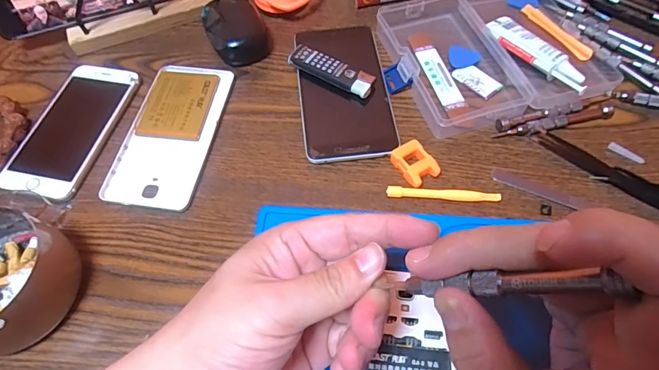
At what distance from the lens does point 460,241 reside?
0.517 feet

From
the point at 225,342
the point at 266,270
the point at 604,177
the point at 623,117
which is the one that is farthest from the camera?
the point at 623,117

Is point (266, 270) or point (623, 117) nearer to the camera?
point (266, 270)

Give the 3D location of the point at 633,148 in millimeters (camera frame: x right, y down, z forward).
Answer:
(246, -29, 338)

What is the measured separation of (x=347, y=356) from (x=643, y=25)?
438 mm

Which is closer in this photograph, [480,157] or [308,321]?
[308,321]

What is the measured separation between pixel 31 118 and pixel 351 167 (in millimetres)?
291

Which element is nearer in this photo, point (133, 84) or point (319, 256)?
point (319, 256)

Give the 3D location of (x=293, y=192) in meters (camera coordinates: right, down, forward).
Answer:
(-0.029, 0.006, 0.327)

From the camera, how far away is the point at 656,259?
0.110 metres

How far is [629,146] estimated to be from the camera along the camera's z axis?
33.8 cm

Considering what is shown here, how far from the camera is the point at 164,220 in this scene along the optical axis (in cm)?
31.6

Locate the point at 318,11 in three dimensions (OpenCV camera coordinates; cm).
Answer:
(-1.2, -18.3, 44.0)

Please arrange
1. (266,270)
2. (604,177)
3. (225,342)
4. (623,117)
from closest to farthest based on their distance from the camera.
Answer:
(225,342) < (266,270) < (604,177) < (623,117)

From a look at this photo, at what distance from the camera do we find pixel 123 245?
0.308 meters

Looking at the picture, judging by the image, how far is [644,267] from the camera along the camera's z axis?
0.111 metres

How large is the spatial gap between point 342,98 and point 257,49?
0.098m

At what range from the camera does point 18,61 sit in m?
0.410

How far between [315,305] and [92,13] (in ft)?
1.257

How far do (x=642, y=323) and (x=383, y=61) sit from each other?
0.319 meters

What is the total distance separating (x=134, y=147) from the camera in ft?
1.146

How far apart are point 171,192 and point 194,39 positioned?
174 millimetres

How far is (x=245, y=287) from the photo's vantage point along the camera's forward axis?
19.0 cm
